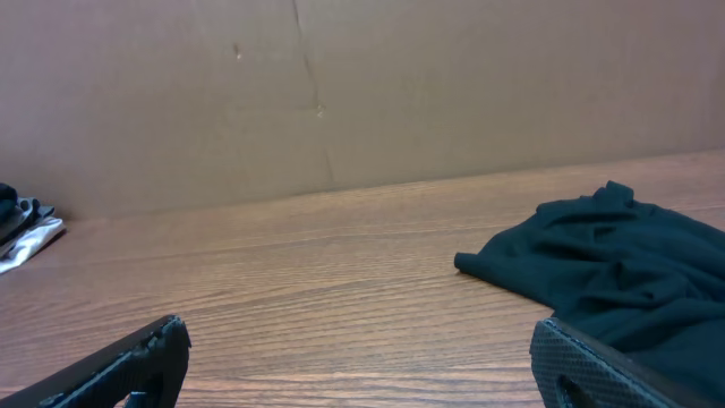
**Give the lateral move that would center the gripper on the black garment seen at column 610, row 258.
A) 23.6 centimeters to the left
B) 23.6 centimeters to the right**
B) 23.6 centimeters to the right

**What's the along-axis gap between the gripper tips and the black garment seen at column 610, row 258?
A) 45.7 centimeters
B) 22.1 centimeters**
B) 22.1 centimeters

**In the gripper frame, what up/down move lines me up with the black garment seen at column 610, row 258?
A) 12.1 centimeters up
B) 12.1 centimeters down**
B) 12.1 centimeters down

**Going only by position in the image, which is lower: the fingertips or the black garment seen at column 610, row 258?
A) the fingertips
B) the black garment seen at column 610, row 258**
A) the fingertips

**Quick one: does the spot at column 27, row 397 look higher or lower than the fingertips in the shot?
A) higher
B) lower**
B) lower

